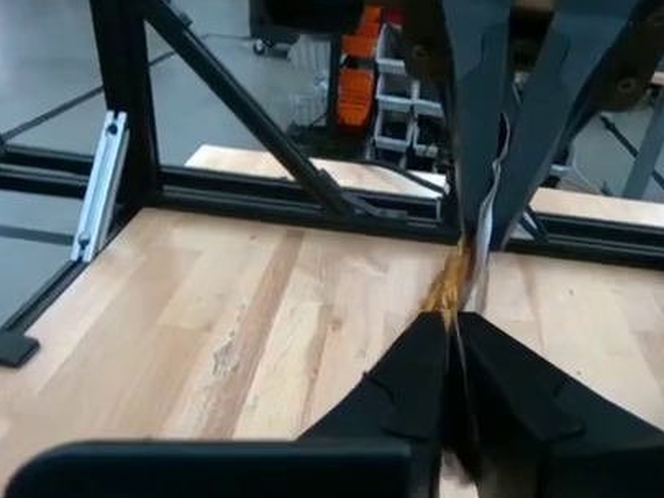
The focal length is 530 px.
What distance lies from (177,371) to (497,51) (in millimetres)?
357

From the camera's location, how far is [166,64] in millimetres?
3713

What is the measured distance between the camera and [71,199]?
62.8 cm

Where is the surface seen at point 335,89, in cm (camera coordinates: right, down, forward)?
(2.1, -72.5, 240.7)

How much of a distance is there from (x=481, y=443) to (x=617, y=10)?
10.3 centimetres

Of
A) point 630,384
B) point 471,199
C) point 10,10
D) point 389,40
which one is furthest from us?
point 10,10

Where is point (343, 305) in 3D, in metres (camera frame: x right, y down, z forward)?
(0.012, 0.051, 0.488)

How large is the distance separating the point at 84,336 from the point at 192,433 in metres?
0.14

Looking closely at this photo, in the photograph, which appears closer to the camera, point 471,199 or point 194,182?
point 471,199

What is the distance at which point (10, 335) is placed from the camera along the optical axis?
0.42m

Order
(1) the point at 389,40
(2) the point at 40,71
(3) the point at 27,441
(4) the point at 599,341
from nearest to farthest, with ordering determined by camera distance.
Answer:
1. (3) the point at 27,441
2. (4) the point at 599,341
3. (1) the point at 389,40
4. (2) the point at 40,71

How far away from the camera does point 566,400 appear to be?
6.4 centimetres

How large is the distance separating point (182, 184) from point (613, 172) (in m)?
2.65

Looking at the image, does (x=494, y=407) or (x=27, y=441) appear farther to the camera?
(x=27, y=441)

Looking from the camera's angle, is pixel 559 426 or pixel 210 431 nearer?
pixel 559 426

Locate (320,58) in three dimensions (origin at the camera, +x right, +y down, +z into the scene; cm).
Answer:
(-4.9, -92.3, 256.9)

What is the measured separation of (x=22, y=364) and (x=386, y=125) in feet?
6.58

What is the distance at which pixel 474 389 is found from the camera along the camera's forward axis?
84 mm

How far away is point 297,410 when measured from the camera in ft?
1.27

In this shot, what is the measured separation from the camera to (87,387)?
0.40 meters

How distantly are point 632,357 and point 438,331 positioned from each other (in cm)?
43.7

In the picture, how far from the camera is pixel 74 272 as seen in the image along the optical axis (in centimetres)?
50.8

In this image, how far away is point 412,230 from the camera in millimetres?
581
